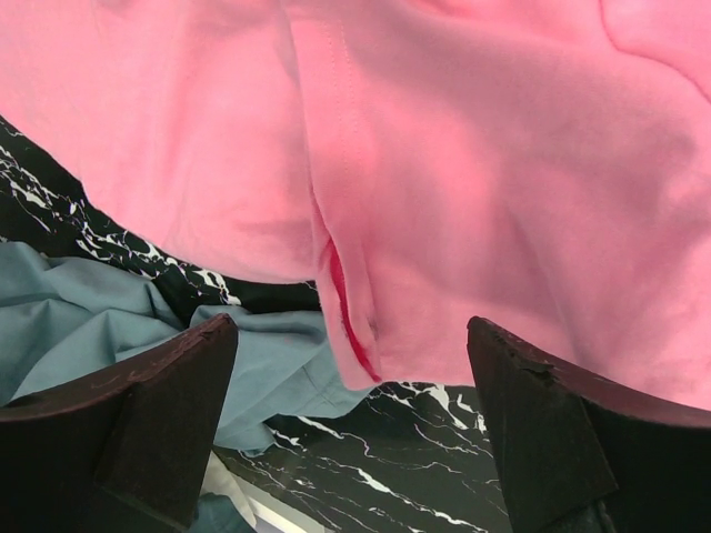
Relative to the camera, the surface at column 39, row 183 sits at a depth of 321 millimetres.
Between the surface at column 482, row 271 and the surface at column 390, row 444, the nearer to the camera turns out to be the surface at column 482, row 271.
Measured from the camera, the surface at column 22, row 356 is 320 millimetres away.
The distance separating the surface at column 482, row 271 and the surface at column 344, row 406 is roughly 147 millimetres.
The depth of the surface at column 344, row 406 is 274 millimetres.
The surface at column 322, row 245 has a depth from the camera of 192 millimetres.
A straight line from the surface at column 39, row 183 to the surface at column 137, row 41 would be 175 millimetres long.
